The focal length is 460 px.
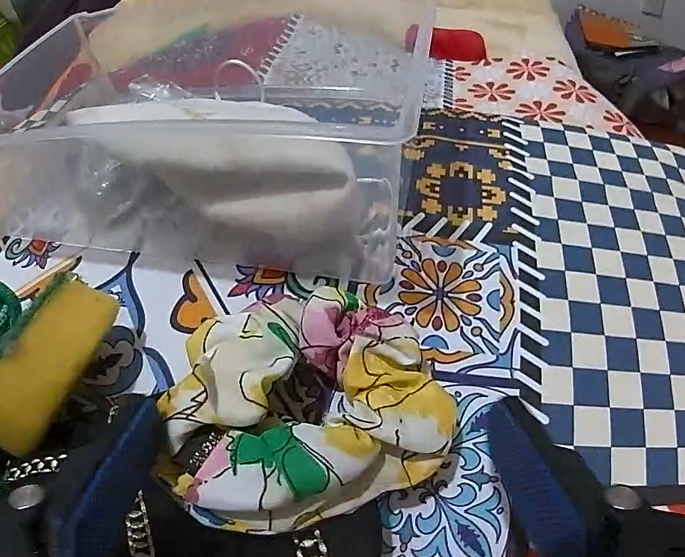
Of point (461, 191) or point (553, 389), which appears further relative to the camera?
point (461, 191)

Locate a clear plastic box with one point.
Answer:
(155, 206)

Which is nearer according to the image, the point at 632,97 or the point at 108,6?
the point at 108,6

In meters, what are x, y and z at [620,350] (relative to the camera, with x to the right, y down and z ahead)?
(0.108, 0.027, 0.154)

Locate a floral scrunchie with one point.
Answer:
[312, 423]

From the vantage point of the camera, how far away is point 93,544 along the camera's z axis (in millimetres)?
65

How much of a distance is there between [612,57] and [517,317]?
1.213 metres

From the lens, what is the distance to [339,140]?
12.5cm

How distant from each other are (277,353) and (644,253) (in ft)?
0.555

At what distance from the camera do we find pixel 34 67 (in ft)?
0.756

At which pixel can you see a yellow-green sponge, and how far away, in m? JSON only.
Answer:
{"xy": [43, 363], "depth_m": 0.125}

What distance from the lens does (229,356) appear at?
0.409 feet

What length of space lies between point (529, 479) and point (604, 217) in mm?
157

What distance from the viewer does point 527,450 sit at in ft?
0.285

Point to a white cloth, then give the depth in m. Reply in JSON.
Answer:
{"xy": [245, 169], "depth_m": 0.145}

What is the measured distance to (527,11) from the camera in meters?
0.495

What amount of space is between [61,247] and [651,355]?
0.280 metres

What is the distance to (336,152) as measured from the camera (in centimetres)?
13.0

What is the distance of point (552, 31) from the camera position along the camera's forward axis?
475mm

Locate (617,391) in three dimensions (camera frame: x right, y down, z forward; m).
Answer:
(0.101, 0.041, 0.144)

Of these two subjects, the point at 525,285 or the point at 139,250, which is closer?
the point at 525,285
